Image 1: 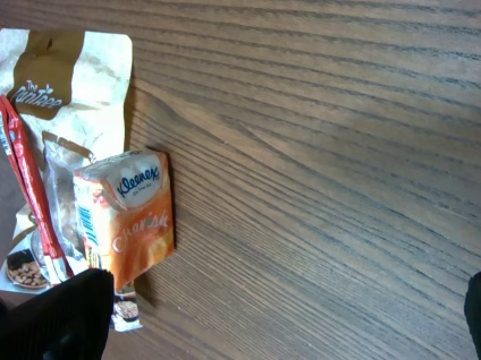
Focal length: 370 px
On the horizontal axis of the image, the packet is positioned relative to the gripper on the left.
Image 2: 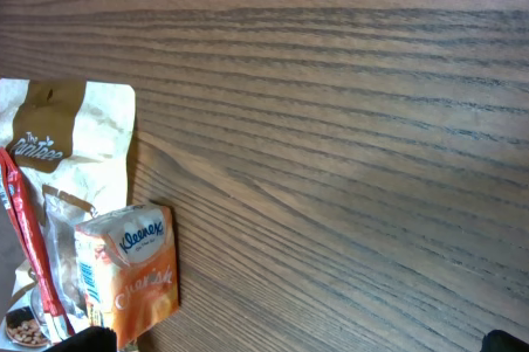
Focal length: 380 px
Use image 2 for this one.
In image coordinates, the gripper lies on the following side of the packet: right.
